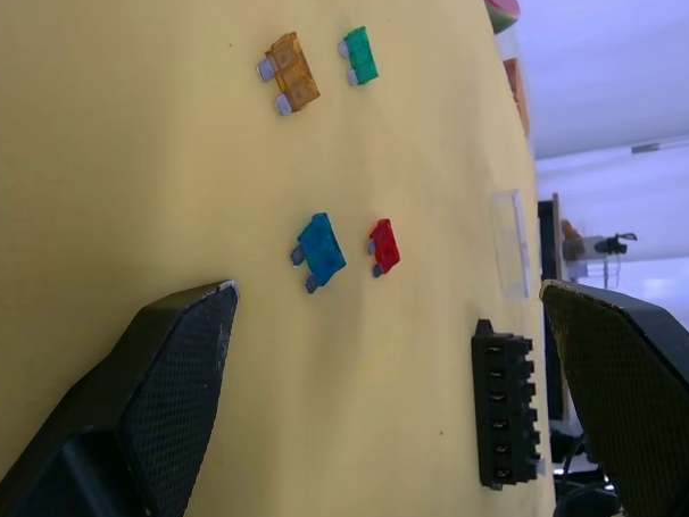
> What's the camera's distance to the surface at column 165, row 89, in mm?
Depth: 91 mm.
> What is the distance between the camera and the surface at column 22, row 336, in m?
The camera is 0.064 m from the surface at column 22, row 336.
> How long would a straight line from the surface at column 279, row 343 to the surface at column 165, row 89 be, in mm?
~64 mm
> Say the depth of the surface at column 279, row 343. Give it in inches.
The surface at column 279, row 343 sits about 4.5 in away.
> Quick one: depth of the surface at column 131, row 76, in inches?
It's roughly 3.3 in from the lens.
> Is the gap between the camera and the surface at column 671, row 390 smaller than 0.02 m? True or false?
False.
